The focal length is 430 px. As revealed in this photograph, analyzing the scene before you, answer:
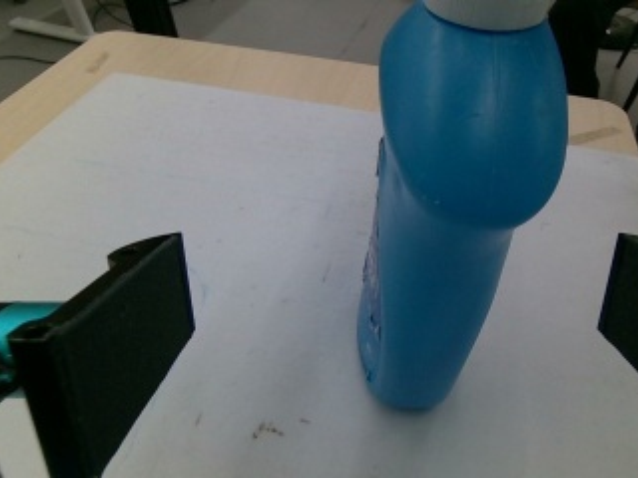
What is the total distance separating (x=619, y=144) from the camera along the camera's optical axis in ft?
1.213

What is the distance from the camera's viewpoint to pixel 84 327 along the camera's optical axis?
0.065m

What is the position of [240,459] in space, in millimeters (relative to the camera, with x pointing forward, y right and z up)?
(204, -36, -102)

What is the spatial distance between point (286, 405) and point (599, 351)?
174 mm

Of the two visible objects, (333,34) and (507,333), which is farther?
(333,34)

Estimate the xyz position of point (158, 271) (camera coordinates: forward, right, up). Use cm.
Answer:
(8.5, -3.0, -0.6)

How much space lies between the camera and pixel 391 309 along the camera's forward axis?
0.156 m

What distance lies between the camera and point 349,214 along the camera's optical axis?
0.303 m

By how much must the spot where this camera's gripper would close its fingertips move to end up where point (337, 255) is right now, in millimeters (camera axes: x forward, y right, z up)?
(167, -7, -3)

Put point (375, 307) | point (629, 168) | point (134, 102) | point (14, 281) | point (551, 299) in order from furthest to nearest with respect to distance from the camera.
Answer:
1. point (134, 102)
2. point (629, 168)
3. point (14, 281)
4. point (551, 299)
5. point (375, 307)

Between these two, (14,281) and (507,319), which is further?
(14,281)

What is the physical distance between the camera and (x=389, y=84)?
117 millimetres

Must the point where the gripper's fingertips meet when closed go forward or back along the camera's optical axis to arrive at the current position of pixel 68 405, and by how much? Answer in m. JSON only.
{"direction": "back", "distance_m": 0.051}

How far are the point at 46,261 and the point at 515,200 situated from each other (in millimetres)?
284

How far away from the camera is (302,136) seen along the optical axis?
36.3 centimetres

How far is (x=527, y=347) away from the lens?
0.762ft

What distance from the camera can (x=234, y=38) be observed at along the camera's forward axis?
6.295 feet

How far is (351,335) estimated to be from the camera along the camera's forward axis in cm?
24.3

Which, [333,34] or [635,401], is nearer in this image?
[635,401]

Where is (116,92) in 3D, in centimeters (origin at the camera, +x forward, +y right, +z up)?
(41.4, -18.5, 13.5)

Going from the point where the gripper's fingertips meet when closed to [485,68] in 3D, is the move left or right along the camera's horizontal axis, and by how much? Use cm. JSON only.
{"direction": "right", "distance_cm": 2.1}

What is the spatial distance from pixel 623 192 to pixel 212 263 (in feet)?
0.997

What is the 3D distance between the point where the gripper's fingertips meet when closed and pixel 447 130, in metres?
0.037

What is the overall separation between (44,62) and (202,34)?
62.4 cm

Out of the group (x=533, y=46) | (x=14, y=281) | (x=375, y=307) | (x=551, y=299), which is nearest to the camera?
(x=533, y=46)

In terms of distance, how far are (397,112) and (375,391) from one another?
14.3 cm

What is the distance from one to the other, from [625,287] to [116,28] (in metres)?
2.274
